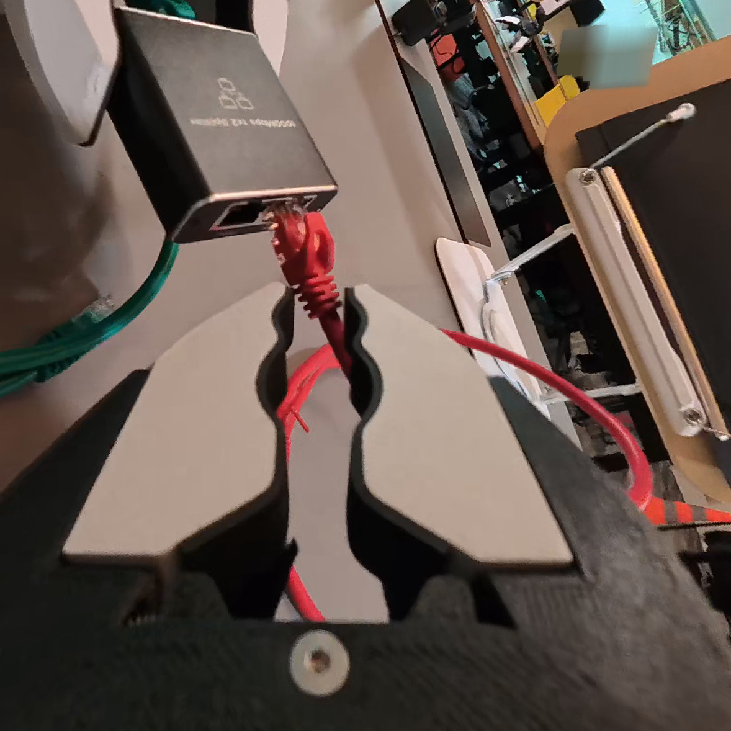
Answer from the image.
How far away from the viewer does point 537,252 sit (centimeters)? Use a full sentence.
Point 537,252 has a depth from the camera of 49.6 cm.
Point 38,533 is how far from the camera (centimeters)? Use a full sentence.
The distance between the lens and point 38,533 is 6.5 cm.
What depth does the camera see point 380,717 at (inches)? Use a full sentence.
Measured from the camera, point 380,717 is 2.0 in away.
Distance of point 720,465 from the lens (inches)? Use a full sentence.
The estimated depth of point 720,465 from the camera is 15.2 in.
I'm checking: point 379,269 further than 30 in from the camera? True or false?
false
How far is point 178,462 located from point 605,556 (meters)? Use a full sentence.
A straight line from point 178,462 to point 605,556 would be 0.061 m long.
